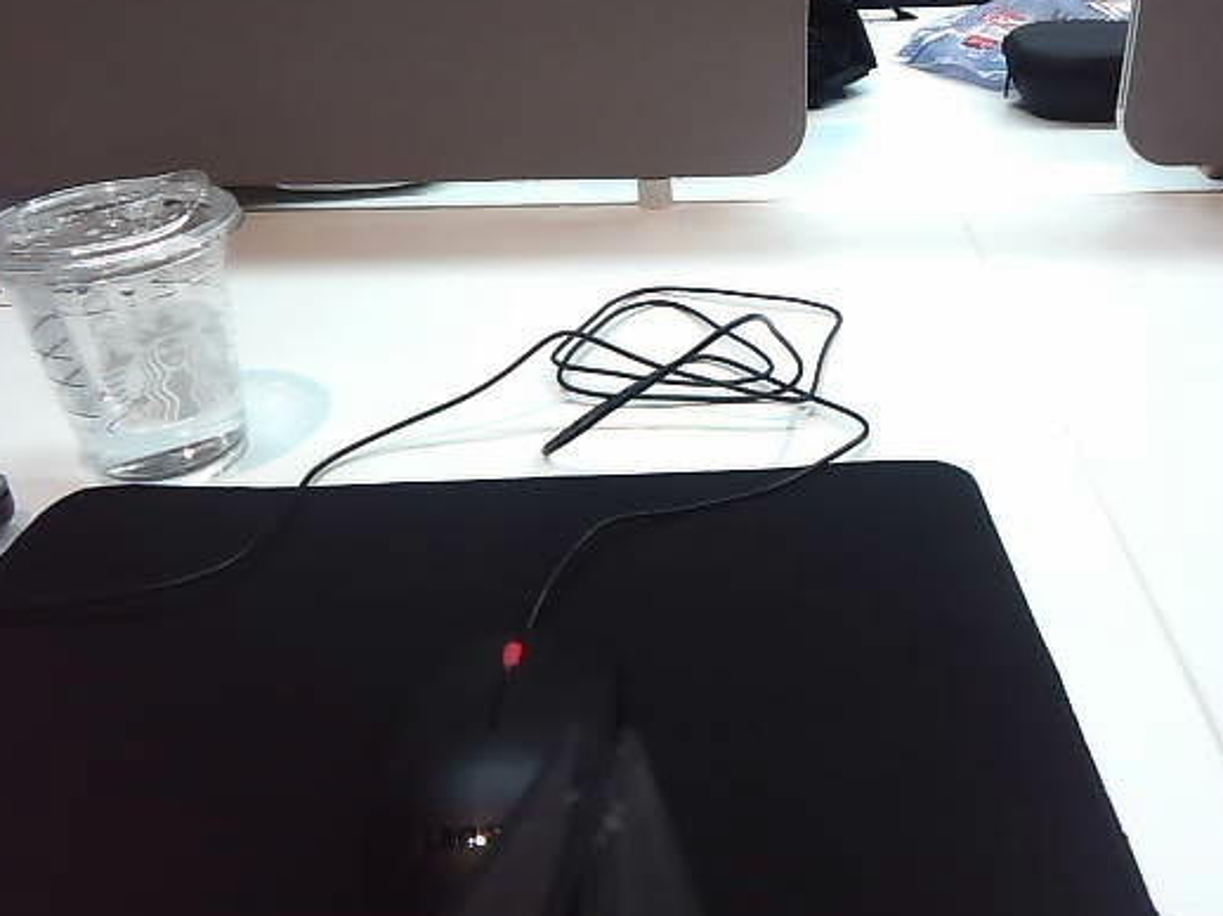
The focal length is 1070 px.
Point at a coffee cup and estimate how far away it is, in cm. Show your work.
Position in the image: (128, 329)
Edge pixels: (96, 185), (138, 480)
Size in the image = √((138 - 96)² + (480 - 185)²) = 298 px
Actual size ≈ 12.1 cm
Depth = focal length × actual size / size in the image = 1070 × 12.1 / 298 = 43.4 cm
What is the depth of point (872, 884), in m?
0.263
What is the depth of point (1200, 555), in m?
0.384
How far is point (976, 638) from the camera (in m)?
0.341
